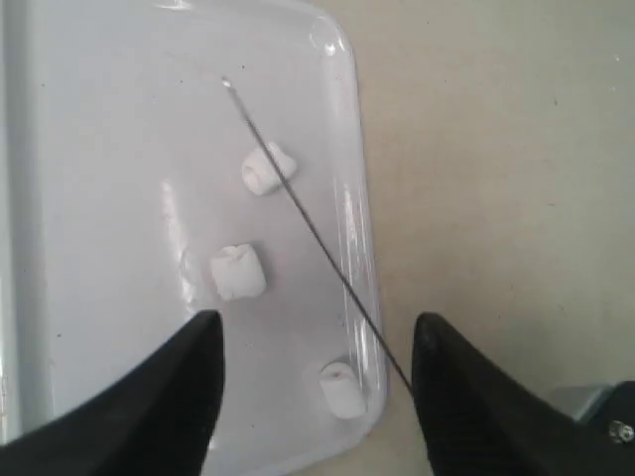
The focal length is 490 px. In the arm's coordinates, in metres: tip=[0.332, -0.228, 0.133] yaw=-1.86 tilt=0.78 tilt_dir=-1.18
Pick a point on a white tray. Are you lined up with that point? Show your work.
White tray: at (129, 141)
Spot straight below the gripper: (137, 307)
Gap right in the image ~ -0.006 m
Gap up in the image ~ 0.079 m
Image right, in the arm's axes = (cos(yaw), sin(yaw)) = (cos(-1.86), sin(-1.86)) = (-0.285, -0.958)
Image up, in the arm's axes = (-sin(yaw), cos(yaw)) = (0.958, -0.285)
Move = gap right * image right + gap up * image up = -0.006 * (-0.285, -0.958) + 0.079 * (0.958, -0.285) = (0.077, -0.017) m
New position = tip + move = (0.332, -0.228) + (0.077, -0.017) = (0.409, -0.245) m
Distance to move = sqrt(0.077**2 + (-0.017)**2) = 0.079 m
Lined up (within 0.02 m)? 0.079 >= 0.02, so no
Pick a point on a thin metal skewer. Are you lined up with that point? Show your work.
Thin metal skewer: at (232, 91)
Spot straight below the gripper: (137, 307)
Gap right in the image ~ 0.048 m
Gap up in the image ~ 0.116 m
Image right, in the arm's axes = (cos(yaw), sin(yaw)) = (cos(-1.86), sin(-1.86)) = (-0.285, -0.958)
Image up, in the arm's axes = (-sin(yaw), cos(yaw)) = (0.958, -0.285)
Move = gap right * image right + gap up * image up = 0.048 * (-0.285, -0.958) + 0.116 * (0.958, -0.285) = (0.097, -0.079) m
New position = tip + move = (0.332, -0.228) + (0.097, -0.079) = (0.429, -0.307) m
Distance to move = sqrt(0.097**2 + (-0.079)**2) = 0.125 m
Lined up (within 0.02 m)? 0.125 >= 0.02, so no
